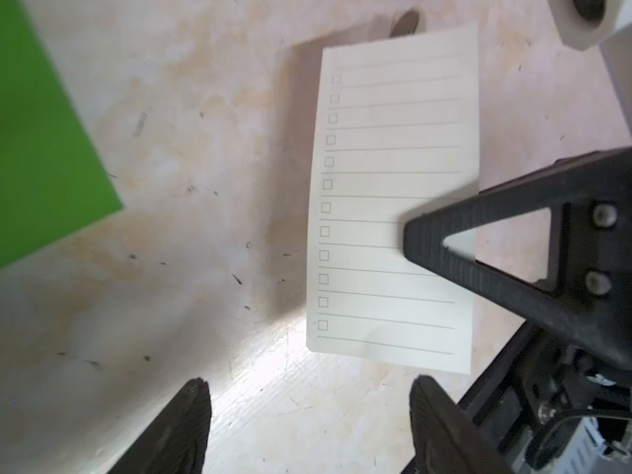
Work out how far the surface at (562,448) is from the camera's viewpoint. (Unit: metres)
Maybe 0.254 metres.
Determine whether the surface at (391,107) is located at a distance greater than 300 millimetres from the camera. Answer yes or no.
No.
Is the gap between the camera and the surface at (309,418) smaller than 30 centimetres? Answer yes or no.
Yes.
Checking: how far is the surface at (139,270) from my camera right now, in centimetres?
14.4 centimetres or so.
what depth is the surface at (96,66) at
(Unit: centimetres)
I'd estimate 14.0 centimetres.
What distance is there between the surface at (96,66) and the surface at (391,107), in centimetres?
Around 13.4 centimetres, point to point.
